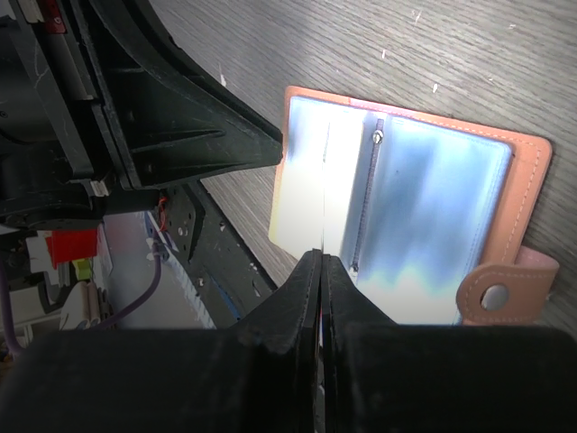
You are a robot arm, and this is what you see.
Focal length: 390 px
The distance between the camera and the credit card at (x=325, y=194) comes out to 21.7cm.
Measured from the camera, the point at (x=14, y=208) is 33.3cm away.
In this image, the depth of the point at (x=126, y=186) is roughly 21.8cm.
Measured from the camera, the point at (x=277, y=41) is 24.9cm away.
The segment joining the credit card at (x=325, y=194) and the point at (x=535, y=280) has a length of 12.0cm.
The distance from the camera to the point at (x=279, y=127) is 26.0cm.
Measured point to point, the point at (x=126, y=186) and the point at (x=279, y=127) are 10.0cm apart.
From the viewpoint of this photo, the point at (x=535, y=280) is 11.7cm away.
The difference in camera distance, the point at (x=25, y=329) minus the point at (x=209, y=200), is 339.0cm.
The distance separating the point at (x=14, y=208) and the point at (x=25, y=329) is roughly 417.2cm.
